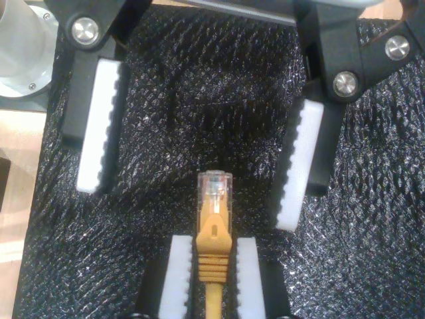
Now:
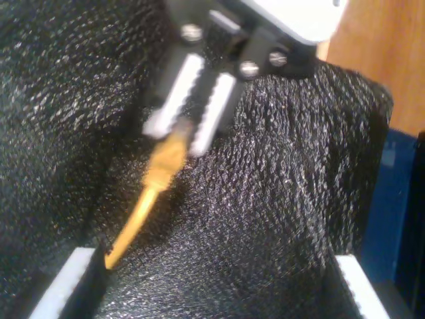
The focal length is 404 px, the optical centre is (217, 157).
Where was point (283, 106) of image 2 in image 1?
[418, 101]
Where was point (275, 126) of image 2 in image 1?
[412, 130]
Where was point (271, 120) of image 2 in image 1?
[405, 124]
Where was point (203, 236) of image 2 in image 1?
[349, 293]
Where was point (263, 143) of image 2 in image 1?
[400, 157]
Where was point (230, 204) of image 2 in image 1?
[374, 245]
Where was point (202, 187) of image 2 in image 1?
[332, 230]
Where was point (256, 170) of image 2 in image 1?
[400, 194]
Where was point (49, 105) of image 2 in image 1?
[141, 176]
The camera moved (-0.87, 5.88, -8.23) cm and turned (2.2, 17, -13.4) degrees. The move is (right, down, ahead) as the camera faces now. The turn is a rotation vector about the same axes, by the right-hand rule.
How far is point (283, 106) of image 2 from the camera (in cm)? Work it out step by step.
In image 1: (418, 101)
Lens distortion: small
Corrected for the turn = (418, 101) rotated by (-2.2, -17, 13.4) degrees = (290, 151)
Parallax in y = 151 - 106 = 45 px
Pixels from centre = 151 - 157 = -6 px
Depth = (focal length * move down - pixels from centre * move ahead) / parallax = (404 * 5.88 - (-6) * (-8.23)) / 45 = (2375.52 - 49.38) / 45 = 2326.14 / 45 = 51.7 cm
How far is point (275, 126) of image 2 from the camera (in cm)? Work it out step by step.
In image 1: (412, 130)
Lens distortion: small
Corrected for the turn = (412, 130) rotated by (-2.2, -17, 13.4) degrees = (279, 176)
Parallax in y = 176 - 126 = 50 px
Pixels from centre = 176 - 157 = 19 px
Depth = (focal length * move down - pixels from centre * move ahead) / parallax = (404 * 5.88 - 19 * (-8.23)) / 50 = (2375.52 - (-156.37)) / 50 = 2531.89 / 50 = 50.6 cm
